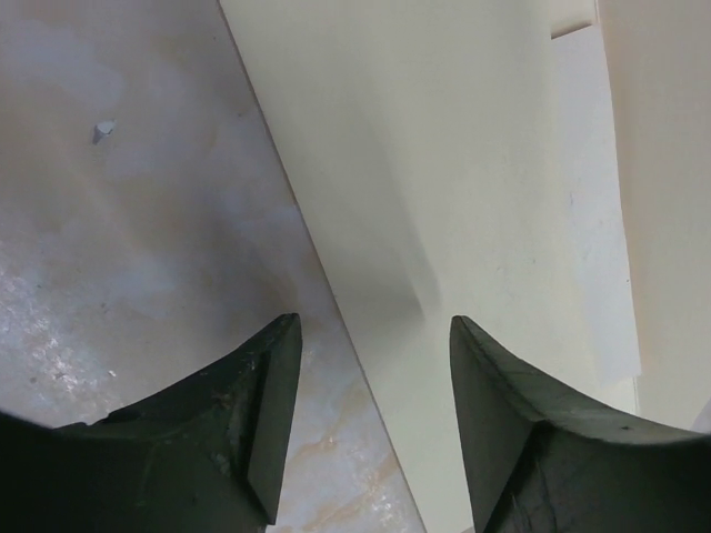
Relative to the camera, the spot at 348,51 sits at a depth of 13.4cm.
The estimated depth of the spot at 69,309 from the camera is 13.3cm.
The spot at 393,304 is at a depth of 16.3cm.
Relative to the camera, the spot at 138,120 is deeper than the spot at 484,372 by 2.8cm.
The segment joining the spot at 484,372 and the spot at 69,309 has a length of 11.1cm.
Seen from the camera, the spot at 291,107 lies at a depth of 13.4cm.
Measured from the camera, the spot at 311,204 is 14.4cm away.
